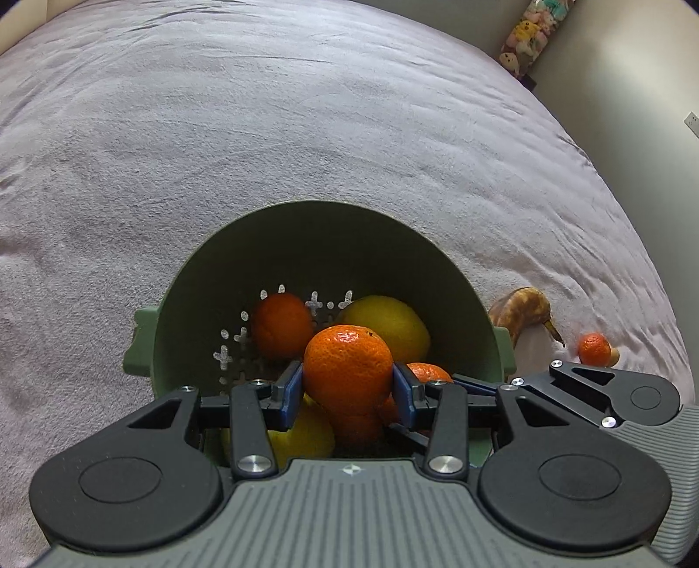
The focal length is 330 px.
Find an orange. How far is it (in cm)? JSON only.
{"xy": [348, 363], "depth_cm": 13.4}
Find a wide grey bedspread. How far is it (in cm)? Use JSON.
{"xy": [151, 121], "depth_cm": 30.0}
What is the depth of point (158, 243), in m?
0.234
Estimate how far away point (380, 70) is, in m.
0.558
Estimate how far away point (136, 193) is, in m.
0.247
